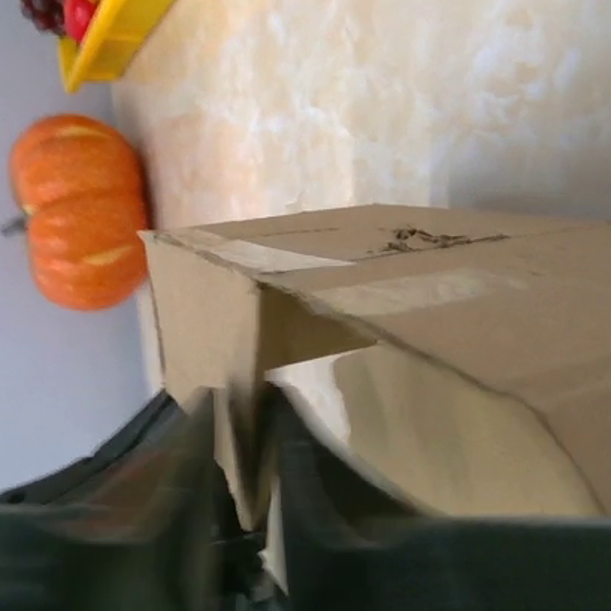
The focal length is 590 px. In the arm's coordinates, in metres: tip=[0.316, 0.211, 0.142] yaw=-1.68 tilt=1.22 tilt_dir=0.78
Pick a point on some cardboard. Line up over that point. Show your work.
Cardboard: at (551, 369)
Where the gripper would land: (578, 342)
Error right in the image ≈ 0.070 m (measured parallel to the ground, though from here the point appears left of the landing spot)
Error up in the image ≈ 0.027 m (measured parallel to the ground, though from here the point appears below the landing spot)
Image right, in the arm's axes = (cos(yaw), sin(yaw)) = (cos(-1.68), sin(-1.68)) = (-0.109, -0.994)
Image up, in the arm's axes = (-sin(yaw), cos(yaw)) = (0.994, -0.109)
Move = error right × image right + error up × image up = 0.070 × (-0.109, -0.994) + 0.027 × (0.994, -0.109) = (0.019, -0.073) m
Goal = tip + move = (0.316, 0.211) + (0.019, -0.073) = (0.335, 0.138) m
Distance to move = √(0.019² + (-0.073)²) = 0.075 m
Lined up before the move (within 0.02 m)? 0.075 ≥ 0.02, so no
